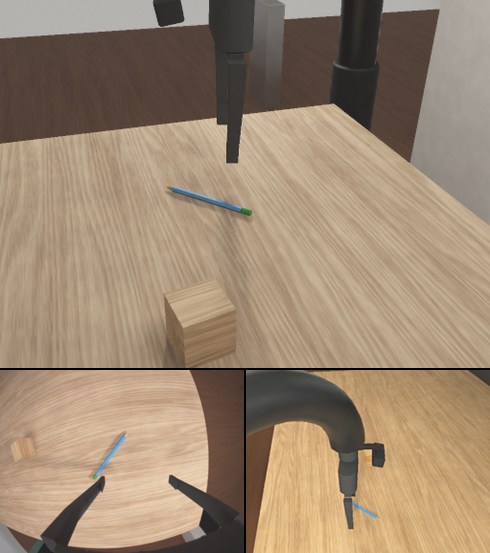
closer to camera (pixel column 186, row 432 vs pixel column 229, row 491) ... pixel column 186, row 432
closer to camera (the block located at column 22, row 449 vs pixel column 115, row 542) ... the block located at column 22, row 449
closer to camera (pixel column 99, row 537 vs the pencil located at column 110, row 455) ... the pencil located at column 110, row 455
